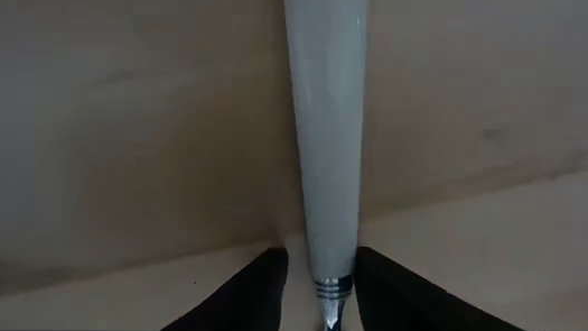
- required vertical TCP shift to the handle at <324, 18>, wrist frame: up: 7 cm
